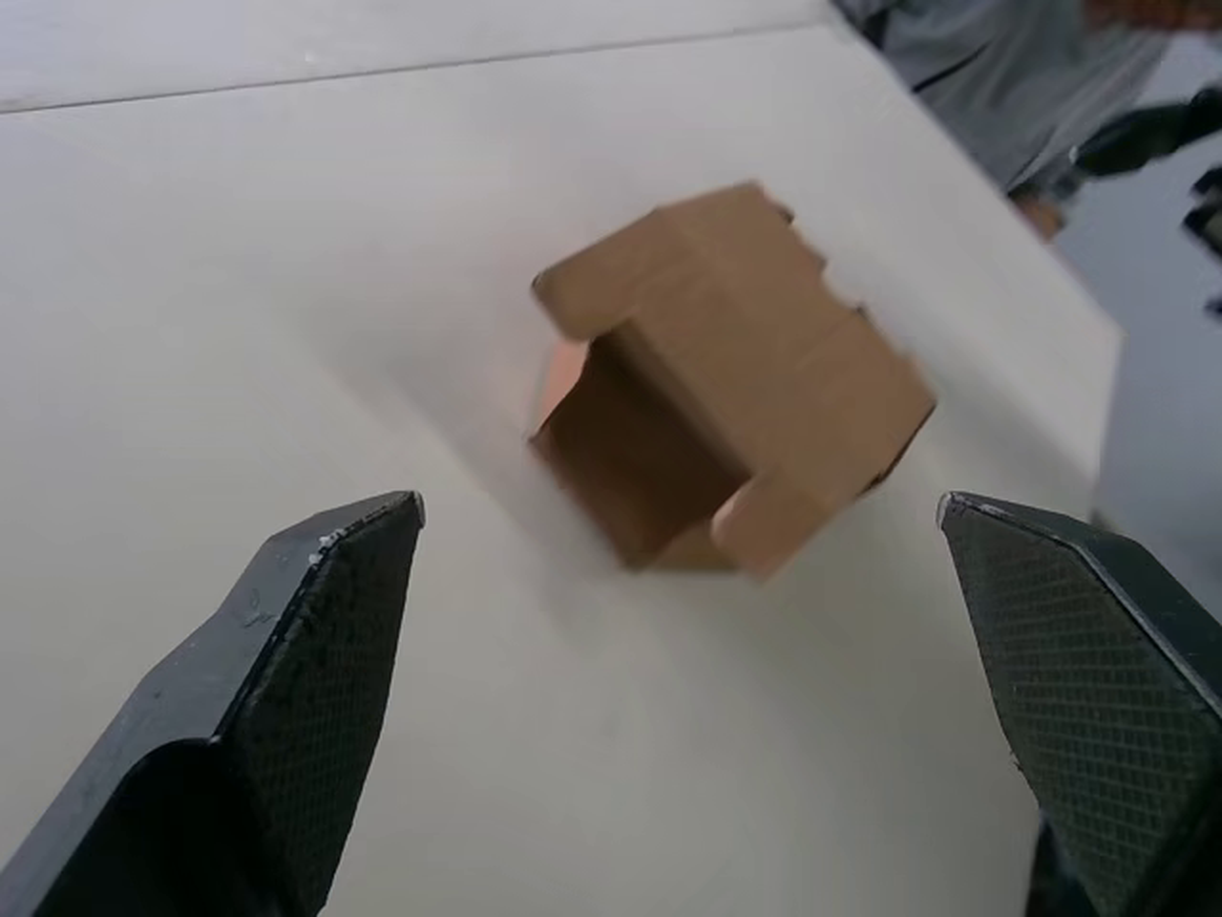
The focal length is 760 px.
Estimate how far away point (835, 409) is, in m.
0.218
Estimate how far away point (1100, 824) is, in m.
0.068
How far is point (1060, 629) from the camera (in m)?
0.074
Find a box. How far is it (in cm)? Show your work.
Pixel: (722, 405)
Edge pixels: (587, 249), (822, 526)
Apparent span = √((822 - 587)² + (526 - 249)²) = 363 px
Physical span ≈ 9.7 cm
Distance = focal length · physical span / apparent span = 760 · 9.7 / 363 = 20.3 cm
